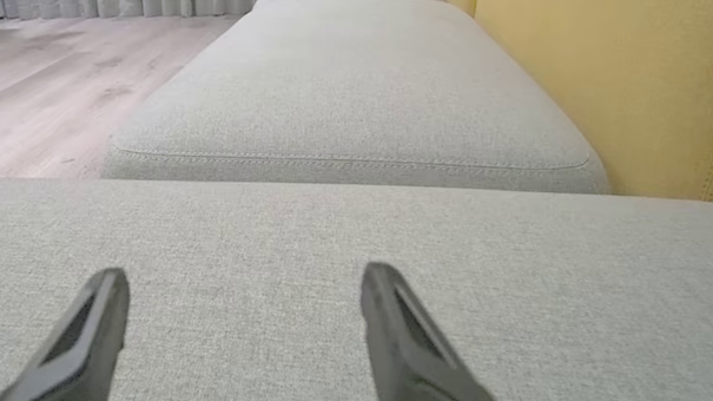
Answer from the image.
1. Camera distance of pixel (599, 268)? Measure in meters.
0.347 meters
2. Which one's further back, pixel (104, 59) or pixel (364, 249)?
pixel (104, 59)
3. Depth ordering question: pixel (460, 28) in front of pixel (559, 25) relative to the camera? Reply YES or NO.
NO
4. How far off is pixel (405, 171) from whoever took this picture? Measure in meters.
0.606 meters
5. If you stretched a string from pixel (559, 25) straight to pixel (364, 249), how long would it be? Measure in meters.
0.735 meters
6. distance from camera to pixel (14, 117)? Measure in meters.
1.744 meters
